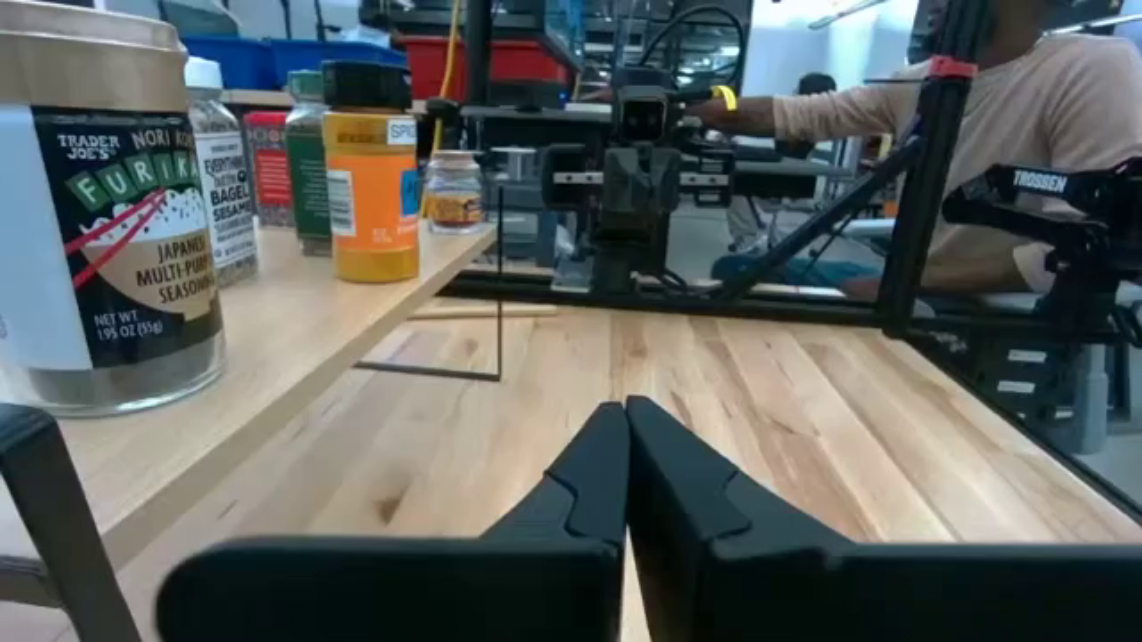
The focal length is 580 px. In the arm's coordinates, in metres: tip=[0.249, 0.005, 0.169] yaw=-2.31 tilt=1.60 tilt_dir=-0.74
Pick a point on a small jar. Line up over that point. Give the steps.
Small jar: pixel (223, 175)
Going straight down, the gripper lands: below the image
Error right in the image ≈ -0.188 m
Error up in the image ≈ 0.198 m
Image right, in the arm's axes = (cos(yaw), sin(yaw)) = (cos(-2.31), sin(-2.31)) = (-0.674, -0.739)
Image up, in the arm's axes = (-sin(yaw), cos(yaw)) = (0.739, -0.674)
Move = error right · image right + error up · image up = -0.188 · (-0.674, -0.739) + 0.198 · (0.739, -0.674) = (0.273, 0.005) m
Goal = tip + move = (0.249, 0.005) + (0.273, 0.005) = (0.522, 0.010) m
Length of the move = √(0.273² + 0.005²) = 0.273 m
Already lined up (within 0.02 m)? 0.273 ≥ 0.02, so no
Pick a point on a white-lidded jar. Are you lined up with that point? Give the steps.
White-lidded jar: pixel (113, 341)
Going straight down, the gripper lands: below the image
Error right in the image ≈ -0.149 m
Error up in the image ≈ 0.064 m
Image right, in the arm's axes = (cos(yaw), sin(yaw)) = (cos(-2.31), sin(-2.31)) = (-0.674, -0.739)
Image up, in the arm's axes = (-sin(yaw), cos(yaw)) = (0.739, -0.674)
Move = error right · image right + error up · image up = -0.149 · (-0.674, -0.739) + 0.064 · (0.739, -0.674) = (0.148, 0.067) m
Goal = tip + move = (0.249, 0.005) + (0.148, 0.067) = (0.397, 0.072) m
Length of the move = √(0.148² + 0.067²) = 0.162 m
Lined up (within 0.02 m)? 0.162 ≥ 0.02, so no
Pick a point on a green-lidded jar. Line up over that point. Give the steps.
Green-lidded jar: pixel (304, 122)
Going straight down, the gripper lands: below the image
Error right in the image ≈ -0.172 m
Error up in the image ≈ 0.260 m
Image right, in the arm's axes = (cos(yaw), sin(yaw)) = (cos(-2.31), sin(-2.31)) = (-0.674, -0.739)
Image up, in the arm's axes = (-sin(yaw), cos(yaw)) = (0.739, -0.674)
Move = error right · image right + error up · image up = -0.172 · (-0.674, -0.739) + 0.260 · (0.739, -0.674) = (0.308, -0.048) m
Goal = tip + move = (0.249, 0.005) + (0.308, -0.048) = (0.557, -0.043) m
Length of the move = √(0.308² + (-0.048)²) = 0.312 m
Already lined up (within 0.02 m)? 0.312 ≥ 0.02, so no
